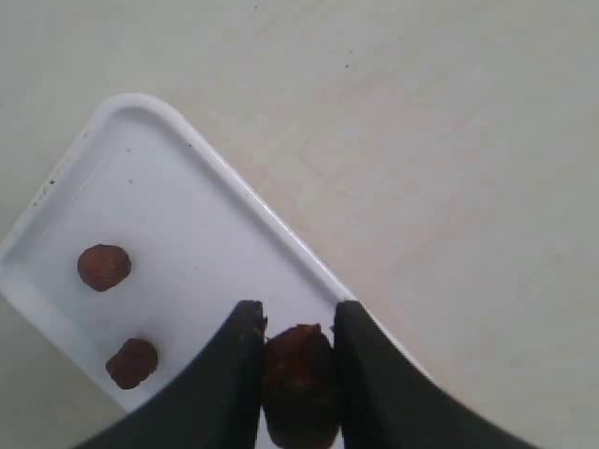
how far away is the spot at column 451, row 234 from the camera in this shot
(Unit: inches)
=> The camera is 8.0 in from the spot at column 451, row 234.
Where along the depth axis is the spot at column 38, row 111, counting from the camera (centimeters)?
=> Roughly 23.8 cm.
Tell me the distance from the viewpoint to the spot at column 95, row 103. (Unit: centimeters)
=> Roughly 22.6 cm.
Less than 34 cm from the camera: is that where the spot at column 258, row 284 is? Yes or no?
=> yes
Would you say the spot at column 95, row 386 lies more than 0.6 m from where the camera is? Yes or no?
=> no
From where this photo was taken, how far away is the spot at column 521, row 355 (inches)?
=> It's 8.7 in away.
